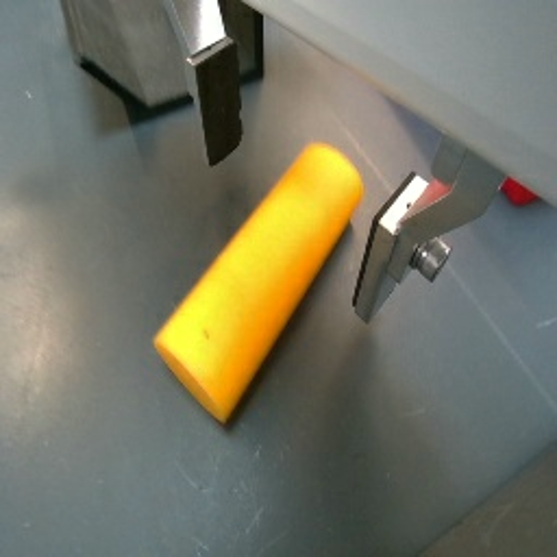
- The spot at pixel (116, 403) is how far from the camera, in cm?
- 12.8 cm
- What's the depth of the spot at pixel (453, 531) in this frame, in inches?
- 4.0 in
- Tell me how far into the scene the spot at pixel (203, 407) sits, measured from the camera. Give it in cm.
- 12.7 cm
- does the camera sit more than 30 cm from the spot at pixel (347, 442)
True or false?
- false
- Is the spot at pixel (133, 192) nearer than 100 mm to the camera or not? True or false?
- false
